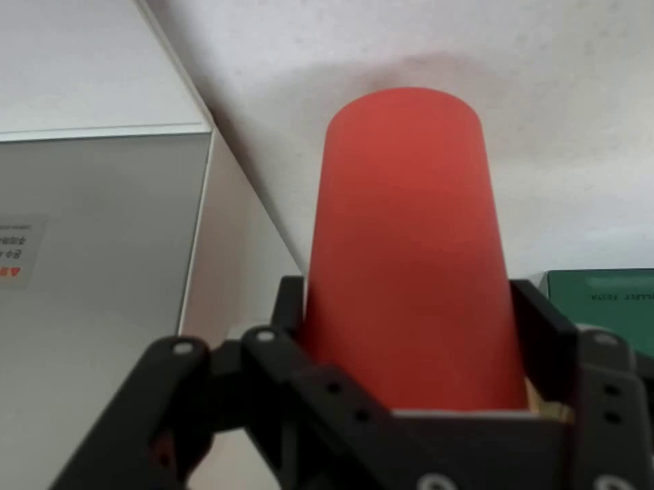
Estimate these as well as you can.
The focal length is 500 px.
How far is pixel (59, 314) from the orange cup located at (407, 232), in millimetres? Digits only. 147
